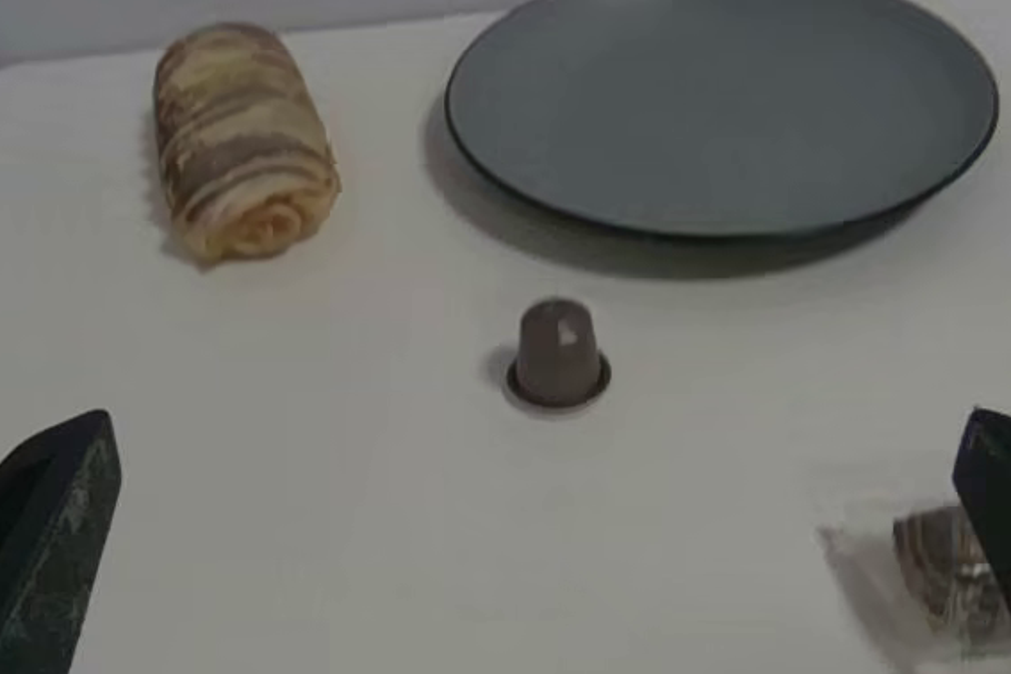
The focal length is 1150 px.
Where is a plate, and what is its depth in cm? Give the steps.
Pixel: (694, 100)
Edges: (446, 101), (997, 101)
Apparent size = 997 - 446 = 551 px
Physical size ≈ 21.9 cm
Distance from the camera = focal length × physical size / apparent size = 1150 × 21.9 / 551 = 45.7 cm
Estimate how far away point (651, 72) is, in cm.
51.6
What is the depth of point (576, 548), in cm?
34.6
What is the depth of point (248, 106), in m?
0.46
